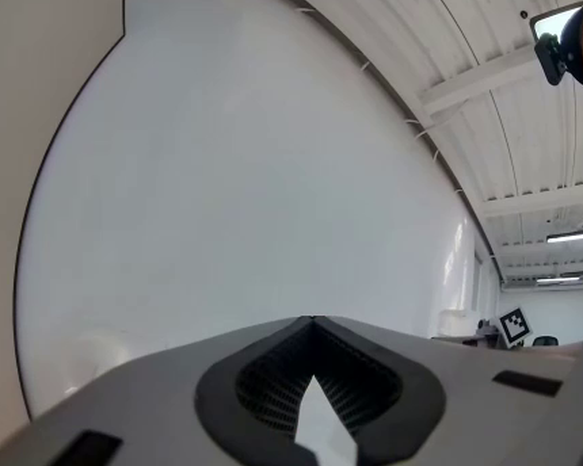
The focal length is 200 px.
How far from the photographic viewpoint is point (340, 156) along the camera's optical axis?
3.120 feet

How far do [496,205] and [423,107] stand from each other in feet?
6.58

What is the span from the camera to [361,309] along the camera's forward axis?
934mm

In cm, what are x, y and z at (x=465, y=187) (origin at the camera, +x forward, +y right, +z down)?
(184.4, 198.6, -50.3)

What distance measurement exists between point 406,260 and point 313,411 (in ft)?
3.22

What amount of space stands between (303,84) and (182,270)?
962mm

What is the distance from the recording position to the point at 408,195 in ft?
4.23

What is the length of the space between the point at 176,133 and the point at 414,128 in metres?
1.85

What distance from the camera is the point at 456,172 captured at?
1.71 m

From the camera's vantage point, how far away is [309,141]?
33.61 inches

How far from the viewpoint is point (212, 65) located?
2.079 feet

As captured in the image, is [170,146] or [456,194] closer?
[170,146]

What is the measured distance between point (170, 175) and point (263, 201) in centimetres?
31.4

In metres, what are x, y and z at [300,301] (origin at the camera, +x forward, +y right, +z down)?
(0.759, 0.031, 0.260)

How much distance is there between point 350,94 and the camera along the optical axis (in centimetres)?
106.4

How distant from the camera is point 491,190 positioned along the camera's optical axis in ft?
6.24

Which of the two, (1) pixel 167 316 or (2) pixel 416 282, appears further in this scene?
(2) pixel 416 282

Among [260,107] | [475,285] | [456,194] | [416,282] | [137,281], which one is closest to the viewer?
[137,281]

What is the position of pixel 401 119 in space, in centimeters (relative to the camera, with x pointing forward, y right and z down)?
(140.5, 90.2, -93.5)

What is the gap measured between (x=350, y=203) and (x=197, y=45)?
96.5cm

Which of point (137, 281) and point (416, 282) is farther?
point (416, 282)

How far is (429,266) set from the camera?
4.523 feet

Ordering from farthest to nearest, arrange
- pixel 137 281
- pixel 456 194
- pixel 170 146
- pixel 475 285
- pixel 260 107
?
1. pixel 475 285
2. pixel 456 194
3. pixel 260 107
4. pixel 170 146
5. pixel 137 281
